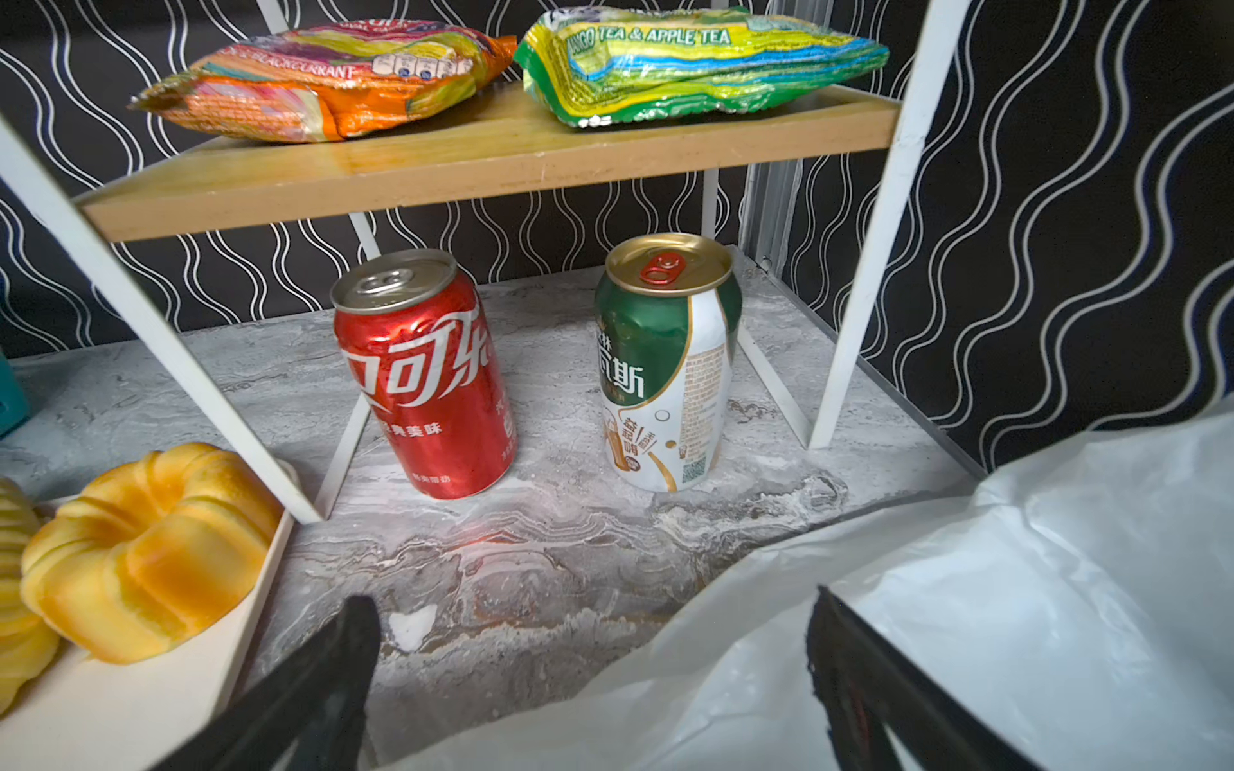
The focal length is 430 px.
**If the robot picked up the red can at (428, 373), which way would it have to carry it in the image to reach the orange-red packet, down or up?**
Up.

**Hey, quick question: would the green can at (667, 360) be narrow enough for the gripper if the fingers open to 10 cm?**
Yes.

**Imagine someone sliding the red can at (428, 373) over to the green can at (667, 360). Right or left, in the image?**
Right.

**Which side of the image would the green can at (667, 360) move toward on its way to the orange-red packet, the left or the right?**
Left.

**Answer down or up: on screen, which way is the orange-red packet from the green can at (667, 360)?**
Up.

